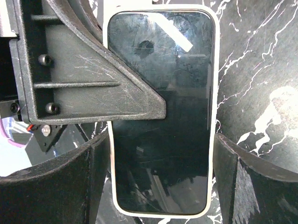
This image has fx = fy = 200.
| forward reach from fingertips to the white case at 216,93 | 12 mm |
| the white case at 216,93 lateral offset from jaws | right: 37 mm |
